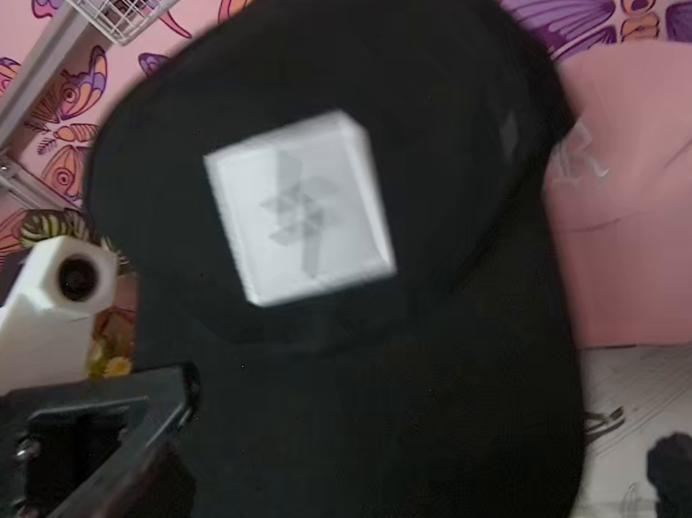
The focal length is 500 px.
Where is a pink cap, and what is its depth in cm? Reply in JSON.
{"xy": [657, 210], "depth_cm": 31.2}
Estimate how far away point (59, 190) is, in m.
0.757
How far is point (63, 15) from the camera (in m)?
0.518
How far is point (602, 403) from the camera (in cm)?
30.8
